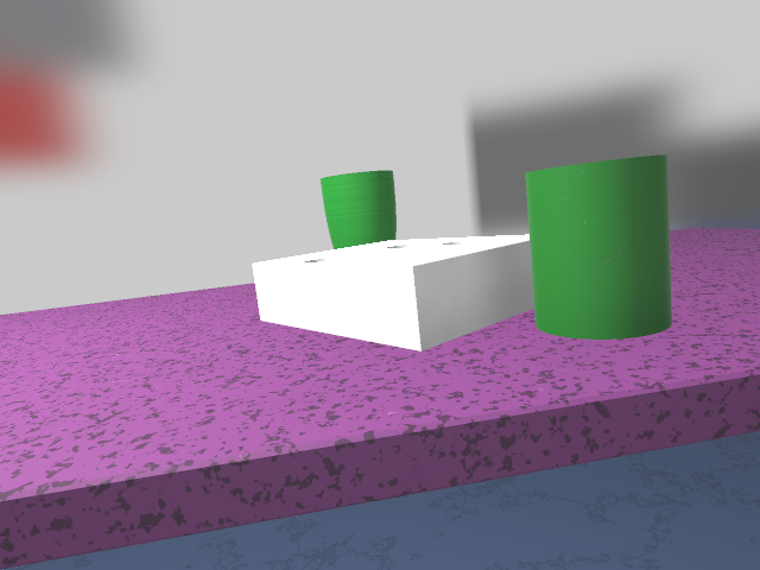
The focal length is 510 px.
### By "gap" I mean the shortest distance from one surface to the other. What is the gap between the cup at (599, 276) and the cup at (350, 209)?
0.30m

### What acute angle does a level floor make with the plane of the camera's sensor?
82 deg

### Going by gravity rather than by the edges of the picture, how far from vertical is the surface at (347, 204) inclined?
2 deg

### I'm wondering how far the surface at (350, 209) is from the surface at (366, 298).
0.30m

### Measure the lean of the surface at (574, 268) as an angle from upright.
0 deg

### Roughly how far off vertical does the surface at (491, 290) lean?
0 deg

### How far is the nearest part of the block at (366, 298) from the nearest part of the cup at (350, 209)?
0.07m

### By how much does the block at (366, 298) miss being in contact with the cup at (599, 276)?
0.02m

